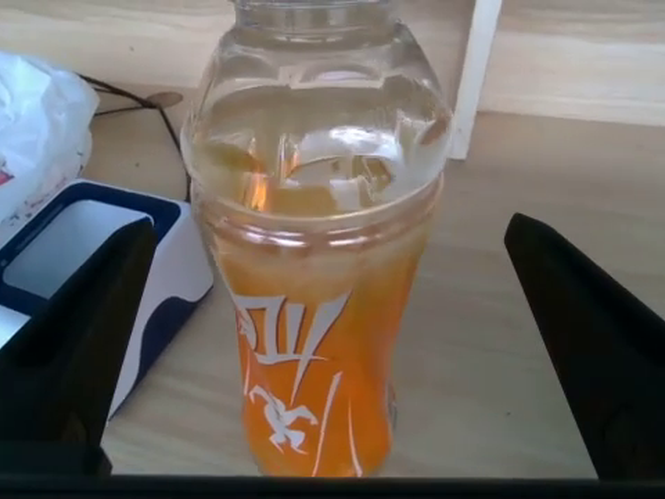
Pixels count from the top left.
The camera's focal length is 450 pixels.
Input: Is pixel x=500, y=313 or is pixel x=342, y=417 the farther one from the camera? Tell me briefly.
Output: Pixel x=500, y=313.
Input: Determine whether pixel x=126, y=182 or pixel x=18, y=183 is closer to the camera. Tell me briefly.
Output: Pixel x=18, y=183 is nearer the lens.
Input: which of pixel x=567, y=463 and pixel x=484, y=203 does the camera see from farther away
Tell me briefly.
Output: Pixel x=484, y=203, it's more distant.
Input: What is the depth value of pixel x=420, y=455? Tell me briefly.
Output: Somewhere near 8.7 inches.
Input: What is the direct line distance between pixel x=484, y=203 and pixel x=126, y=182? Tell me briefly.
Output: Looks like 12.0 inches.
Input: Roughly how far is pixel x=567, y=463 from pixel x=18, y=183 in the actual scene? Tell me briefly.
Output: Just about 14.4 inches.
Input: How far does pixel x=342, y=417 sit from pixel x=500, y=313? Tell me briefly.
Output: It comes to 6.5 inches.
